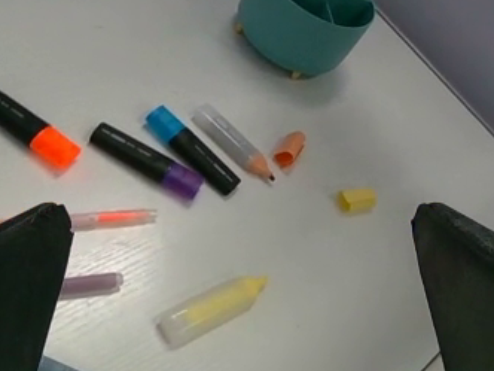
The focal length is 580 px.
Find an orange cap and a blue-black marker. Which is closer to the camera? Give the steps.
Orange cap: pixel (48, 145), depth ≈ 46.7 cm
Blue-black marker: pixel (164, 125), depth ≈ 53.8 cm
Depths: 46.7 < 53.8
Answer: orange cap
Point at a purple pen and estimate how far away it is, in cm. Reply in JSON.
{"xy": [78, 286], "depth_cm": 41.5}
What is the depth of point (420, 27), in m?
0.923
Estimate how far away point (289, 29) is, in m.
0.629
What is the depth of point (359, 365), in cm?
48.8
